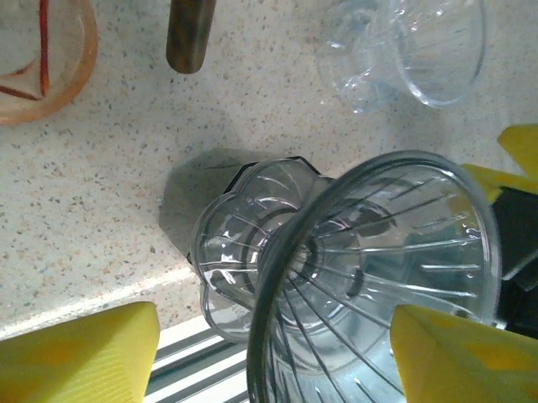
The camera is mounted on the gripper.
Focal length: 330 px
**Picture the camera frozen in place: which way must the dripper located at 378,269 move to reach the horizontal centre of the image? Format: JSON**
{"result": "left"}

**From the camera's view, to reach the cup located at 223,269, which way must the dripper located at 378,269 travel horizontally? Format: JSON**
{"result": "left"}

